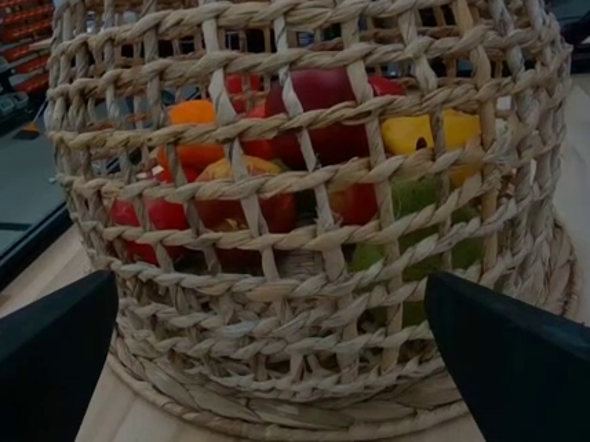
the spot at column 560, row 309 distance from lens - 0.288 m.
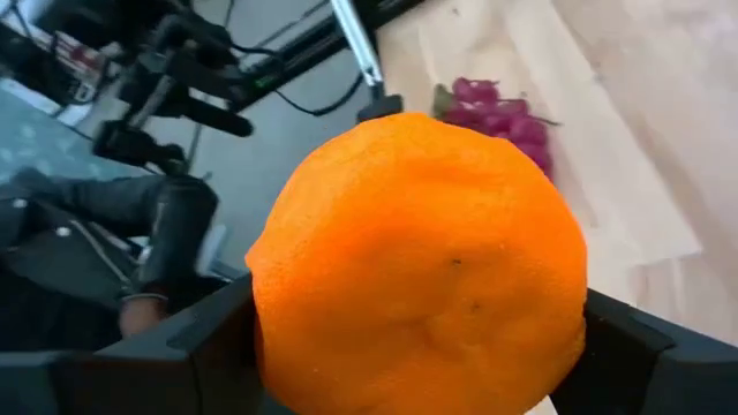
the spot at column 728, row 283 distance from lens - 0.218 m.
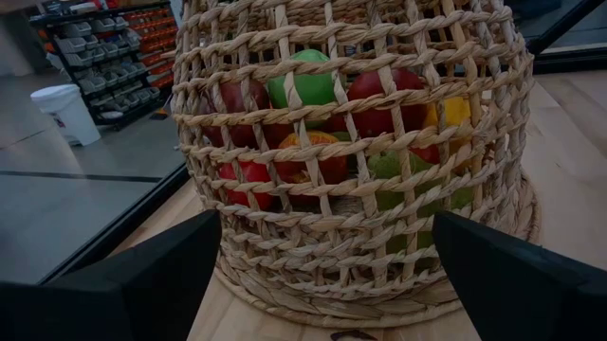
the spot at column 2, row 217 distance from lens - 2.550 m.
